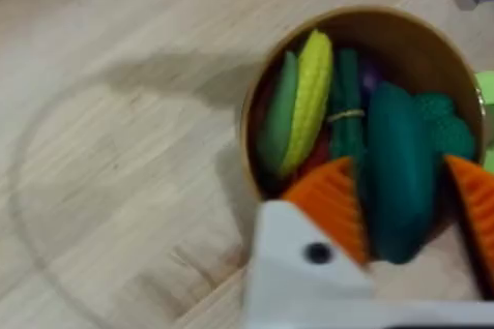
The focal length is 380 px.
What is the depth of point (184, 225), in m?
0.281
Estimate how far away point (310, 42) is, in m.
0.196
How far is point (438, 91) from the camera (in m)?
0.233
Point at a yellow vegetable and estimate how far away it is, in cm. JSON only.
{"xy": [316, 58], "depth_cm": 19.6}
